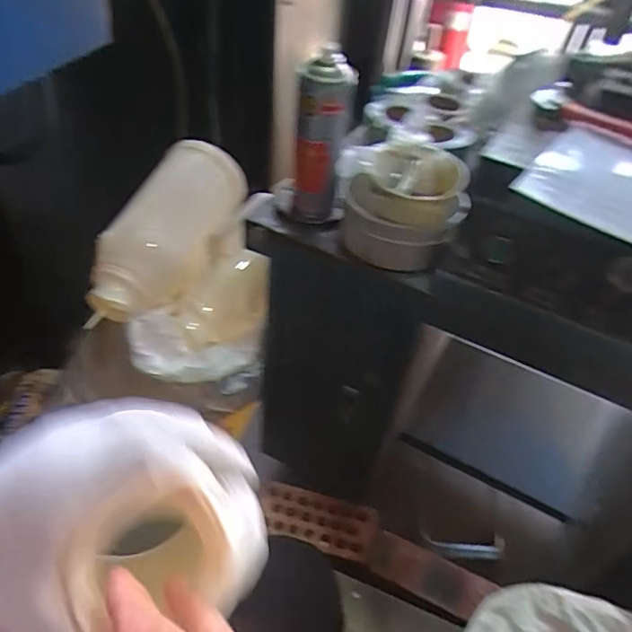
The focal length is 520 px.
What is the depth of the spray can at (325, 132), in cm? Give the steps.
Edges: (329, 44), (321, 223)
Real size ≈ 21.7 cm
Apparent size = √((329 − 321)² + (223 − 44)²) = 179 px
Distance = focal length × real size ÷ apparent size = 520 × 21.7 ÷ 179 = 63.0 cm
